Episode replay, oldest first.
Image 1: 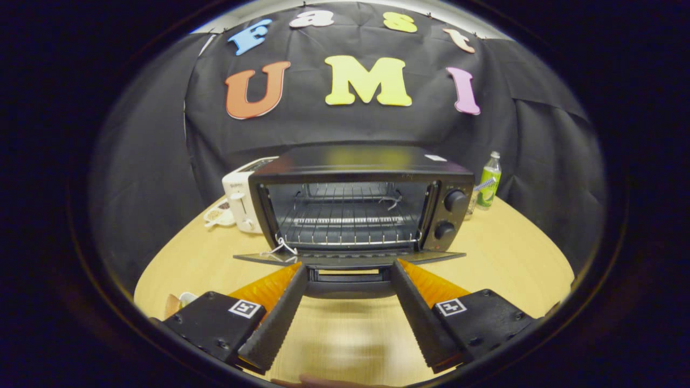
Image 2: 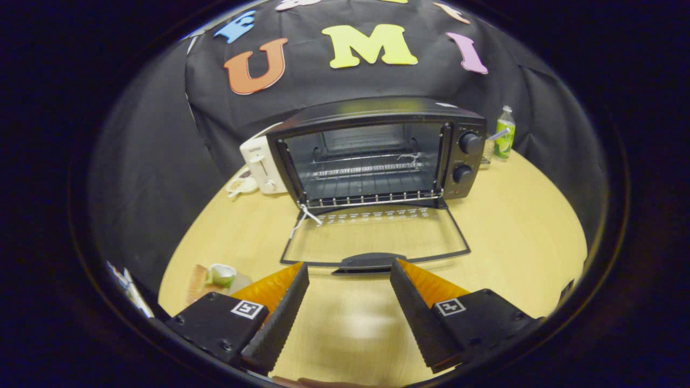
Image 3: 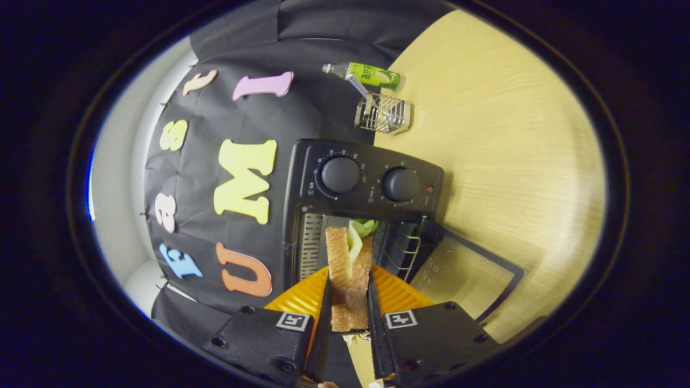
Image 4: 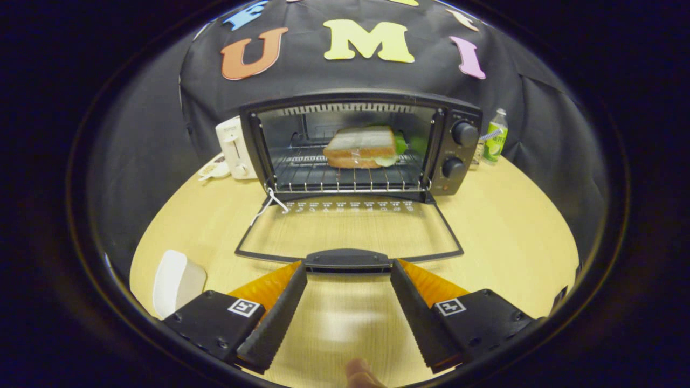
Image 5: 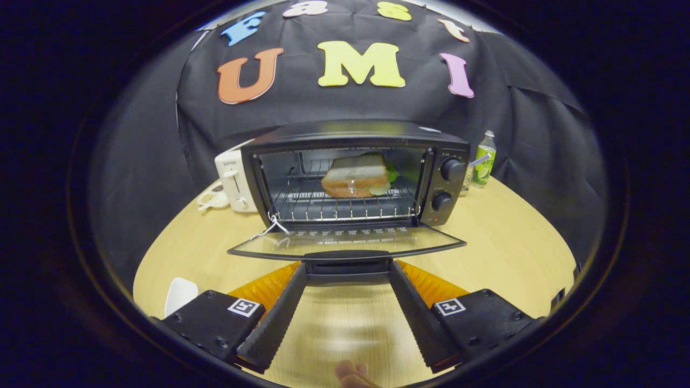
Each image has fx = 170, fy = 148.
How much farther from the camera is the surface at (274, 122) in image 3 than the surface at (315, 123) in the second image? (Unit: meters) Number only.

0.379

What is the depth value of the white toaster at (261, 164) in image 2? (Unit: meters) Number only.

0.332

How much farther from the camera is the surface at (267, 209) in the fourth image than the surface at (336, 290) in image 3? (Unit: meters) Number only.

0.168

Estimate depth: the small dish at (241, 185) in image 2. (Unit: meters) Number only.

0.466

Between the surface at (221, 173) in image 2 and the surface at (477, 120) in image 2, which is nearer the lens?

surface at (477, 120) in image 2

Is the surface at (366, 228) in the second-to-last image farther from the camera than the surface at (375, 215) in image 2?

no

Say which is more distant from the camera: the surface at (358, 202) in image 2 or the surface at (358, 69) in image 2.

surface at (358, 69) in image 2

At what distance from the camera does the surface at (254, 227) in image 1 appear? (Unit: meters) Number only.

0.338

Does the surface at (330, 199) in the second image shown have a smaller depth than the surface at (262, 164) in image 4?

no

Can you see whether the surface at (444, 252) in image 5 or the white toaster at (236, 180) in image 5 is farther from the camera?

white toaster at (236, 180) in image 5

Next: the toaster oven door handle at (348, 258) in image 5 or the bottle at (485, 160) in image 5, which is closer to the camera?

toaster oven door handle

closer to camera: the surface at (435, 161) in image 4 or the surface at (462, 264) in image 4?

surface at (462, 264) in image 4

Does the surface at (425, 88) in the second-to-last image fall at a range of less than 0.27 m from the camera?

no

